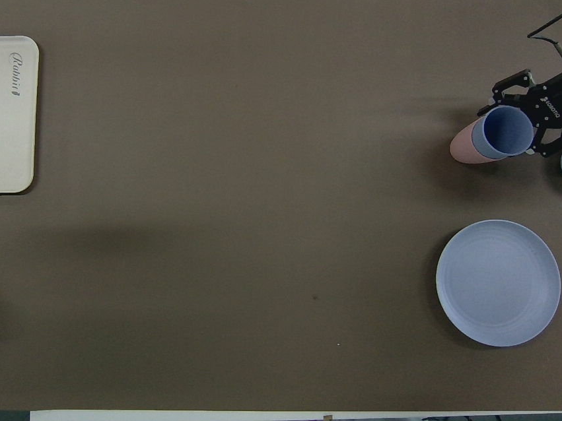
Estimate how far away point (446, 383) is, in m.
0.815
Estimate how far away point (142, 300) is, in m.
0.839
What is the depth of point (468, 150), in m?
0.786
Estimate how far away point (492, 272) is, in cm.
83.4
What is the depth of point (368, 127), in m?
0.870
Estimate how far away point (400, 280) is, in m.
0.840
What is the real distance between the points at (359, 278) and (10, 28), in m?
0.826
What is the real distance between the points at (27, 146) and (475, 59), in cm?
88.0
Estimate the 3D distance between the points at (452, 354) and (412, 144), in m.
0.390
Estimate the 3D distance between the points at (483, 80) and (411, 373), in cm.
57.2
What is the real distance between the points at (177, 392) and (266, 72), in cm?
62.0
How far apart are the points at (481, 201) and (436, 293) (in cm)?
19.5
